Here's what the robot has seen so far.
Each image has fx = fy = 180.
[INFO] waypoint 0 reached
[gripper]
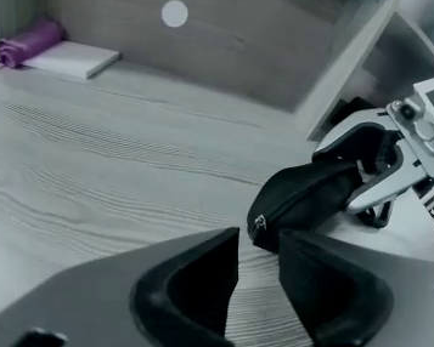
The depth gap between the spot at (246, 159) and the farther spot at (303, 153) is 4.4 cm.
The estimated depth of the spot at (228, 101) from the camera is 33.1 cm.
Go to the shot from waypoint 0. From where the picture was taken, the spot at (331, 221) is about 20.1 cm away.
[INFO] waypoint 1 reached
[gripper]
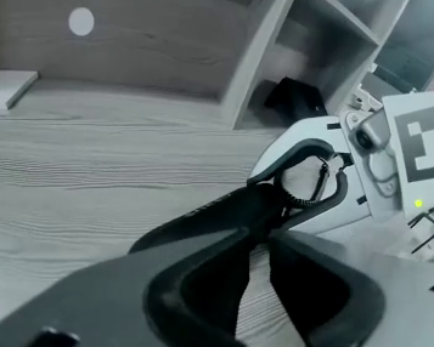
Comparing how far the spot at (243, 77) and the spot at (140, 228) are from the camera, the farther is the spot at (243, 77).
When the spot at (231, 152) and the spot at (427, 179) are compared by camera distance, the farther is the spot at (231, 152).
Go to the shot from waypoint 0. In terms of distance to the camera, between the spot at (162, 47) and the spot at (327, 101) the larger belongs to the spot at (162, 47).
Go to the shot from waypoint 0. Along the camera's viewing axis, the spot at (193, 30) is 28.8 cm out.
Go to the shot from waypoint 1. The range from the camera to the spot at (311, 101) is 37.3 cm.
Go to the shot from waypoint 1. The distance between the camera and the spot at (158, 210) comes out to 20.7 cm.
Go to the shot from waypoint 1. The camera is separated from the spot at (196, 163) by 26.7 cm.
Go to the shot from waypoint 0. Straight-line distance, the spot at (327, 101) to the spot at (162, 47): 33.6 cm.
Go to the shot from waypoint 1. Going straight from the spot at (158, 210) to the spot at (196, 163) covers 8.9 cm.
